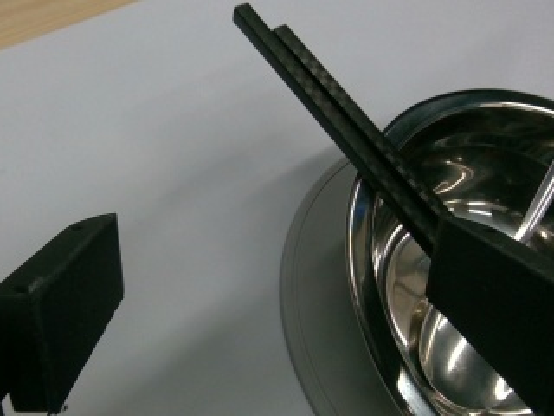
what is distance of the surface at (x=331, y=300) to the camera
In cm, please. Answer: 14.9
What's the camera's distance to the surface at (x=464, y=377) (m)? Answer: 0.138
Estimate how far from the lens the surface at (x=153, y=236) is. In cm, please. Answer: 15.0
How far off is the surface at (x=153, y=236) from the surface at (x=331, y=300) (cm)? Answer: 7.6
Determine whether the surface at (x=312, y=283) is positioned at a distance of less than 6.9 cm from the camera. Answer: No.
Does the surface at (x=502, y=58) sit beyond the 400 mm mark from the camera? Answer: No.
